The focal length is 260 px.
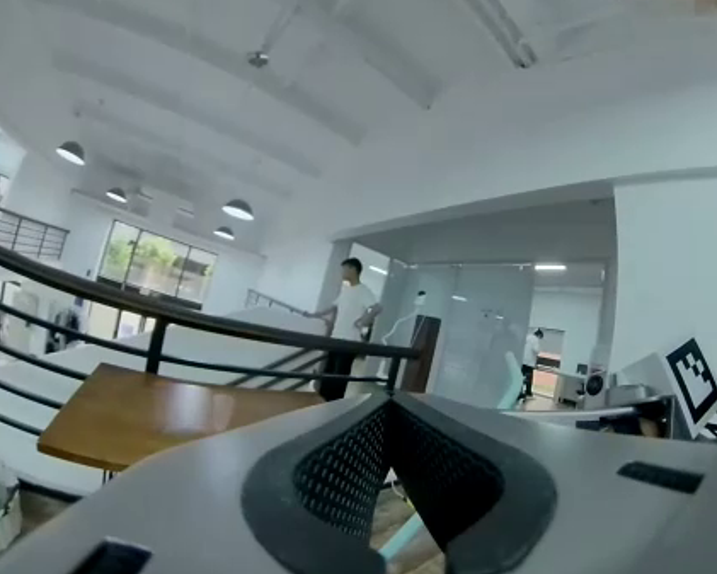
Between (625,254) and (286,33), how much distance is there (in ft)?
11.973

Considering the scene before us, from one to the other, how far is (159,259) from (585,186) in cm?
875.1

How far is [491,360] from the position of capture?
130.73 inches

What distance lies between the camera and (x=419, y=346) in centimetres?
197.1

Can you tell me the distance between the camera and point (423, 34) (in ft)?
5.642

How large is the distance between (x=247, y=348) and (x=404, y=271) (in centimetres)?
341.3

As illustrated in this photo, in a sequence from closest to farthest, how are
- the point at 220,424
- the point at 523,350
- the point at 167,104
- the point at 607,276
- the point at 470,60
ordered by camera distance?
1. the point at 220,424
2. the point at 470,60
3. the point at 607,276
4. the point at 523,350
5. the point at 167,104

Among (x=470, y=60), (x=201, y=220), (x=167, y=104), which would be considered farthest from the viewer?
(x=201, y=220)

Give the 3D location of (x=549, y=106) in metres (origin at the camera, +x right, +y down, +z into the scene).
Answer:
(1.349, -1.288, 1.282)

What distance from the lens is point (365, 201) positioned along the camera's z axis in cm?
308.0

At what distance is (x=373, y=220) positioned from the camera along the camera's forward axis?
282.1 cm

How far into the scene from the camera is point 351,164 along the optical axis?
3.726m

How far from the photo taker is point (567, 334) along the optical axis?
15.258ft

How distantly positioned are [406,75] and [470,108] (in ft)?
2.903

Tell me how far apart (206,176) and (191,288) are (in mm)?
3192

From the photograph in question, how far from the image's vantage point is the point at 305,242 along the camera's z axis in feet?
16.838

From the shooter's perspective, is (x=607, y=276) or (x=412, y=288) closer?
(x=607, y=276)

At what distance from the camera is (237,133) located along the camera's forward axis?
4034mm

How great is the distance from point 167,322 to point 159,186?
23.892 ft

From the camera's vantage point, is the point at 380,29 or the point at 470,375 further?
the point at 470,375

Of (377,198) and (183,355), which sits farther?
(377,198)

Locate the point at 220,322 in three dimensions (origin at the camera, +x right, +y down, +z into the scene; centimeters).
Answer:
(-66.2, 17.8, 118.2)

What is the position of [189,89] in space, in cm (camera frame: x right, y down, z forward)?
(-278.4, -303.6, 307.2)
